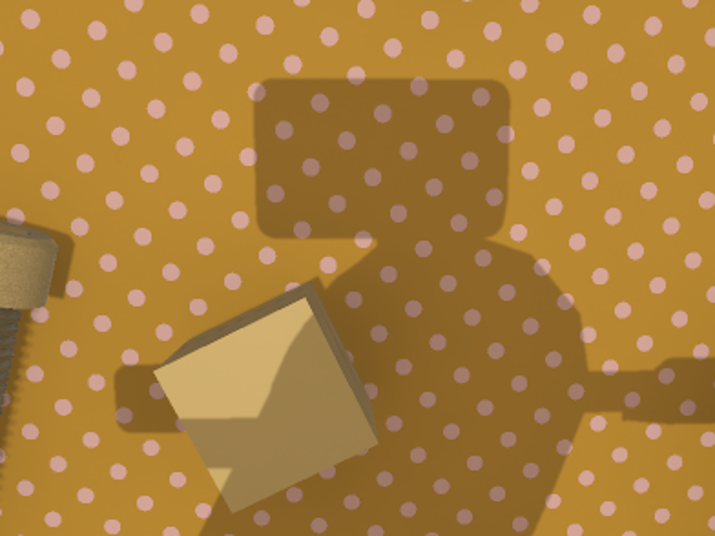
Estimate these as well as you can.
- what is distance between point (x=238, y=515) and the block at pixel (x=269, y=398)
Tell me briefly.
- Straight line: 5.5 centimetres.
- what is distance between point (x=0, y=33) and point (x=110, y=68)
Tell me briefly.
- Straight line: 2.6 centimetres.
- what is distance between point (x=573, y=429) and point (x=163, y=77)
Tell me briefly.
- Straight line: 13.6 centimetres.
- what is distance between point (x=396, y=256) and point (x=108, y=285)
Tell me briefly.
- Straight line: 7.2 centimetres.
